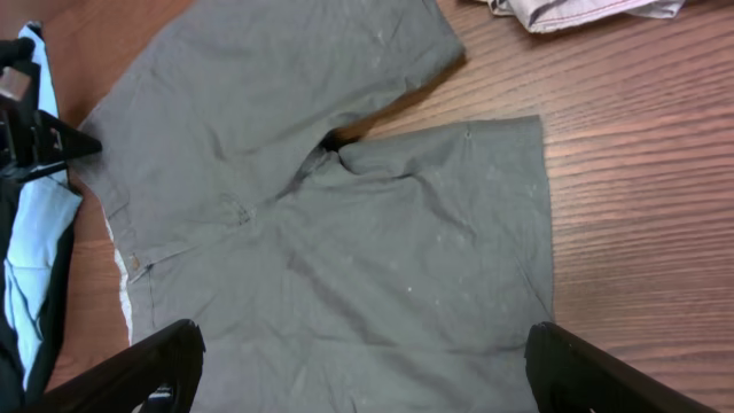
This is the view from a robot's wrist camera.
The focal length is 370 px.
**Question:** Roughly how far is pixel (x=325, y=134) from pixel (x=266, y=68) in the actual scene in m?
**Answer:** 0.115 m

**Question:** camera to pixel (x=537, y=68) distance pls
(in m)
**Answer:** 0.310 m

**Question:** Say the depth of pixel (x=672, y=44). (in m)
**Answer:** 0.274 m

